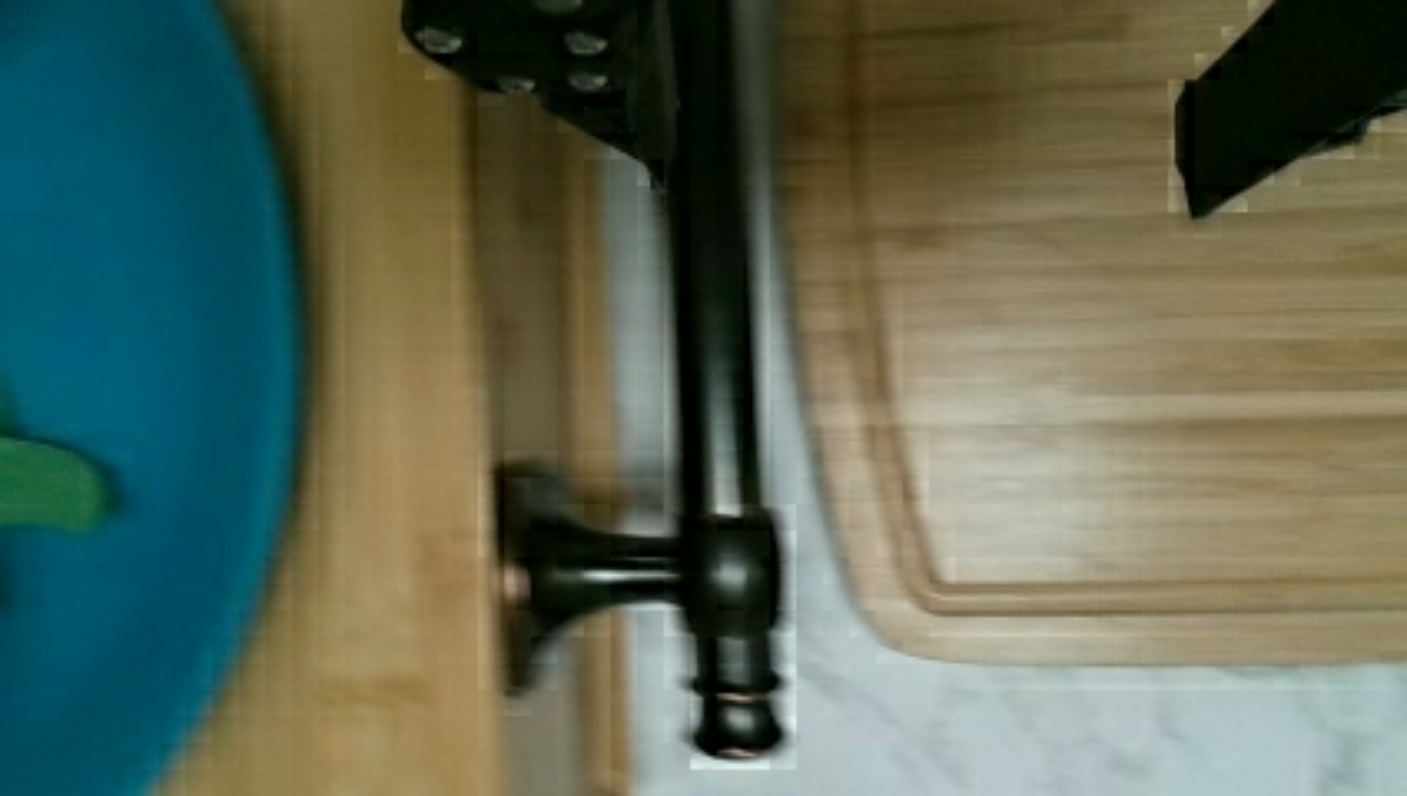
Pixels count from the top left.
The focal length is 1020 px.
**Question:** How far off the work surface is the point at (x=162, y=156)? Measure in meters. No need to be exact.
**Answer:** 0.13 m.

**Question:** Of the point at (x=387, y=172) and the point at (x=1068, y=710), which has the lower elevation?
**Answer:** The point at (x=1068, y=710).

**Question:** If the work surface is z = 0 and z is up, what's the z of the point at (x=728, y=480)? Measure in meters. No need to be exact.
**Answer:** 0.08 m.

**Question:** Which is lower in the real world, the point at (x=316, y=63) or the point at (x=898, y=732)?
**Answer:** The point at (x=898, y=732).

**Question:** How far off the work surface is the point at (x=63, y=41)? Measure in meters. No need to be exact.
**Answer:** 0.13 m.

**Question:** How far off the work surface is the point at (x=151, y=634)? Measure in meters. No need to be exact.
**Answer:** 0.14 m.

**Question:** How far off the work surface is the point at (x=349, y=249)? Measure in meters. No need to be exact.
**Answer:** 0.12 m.

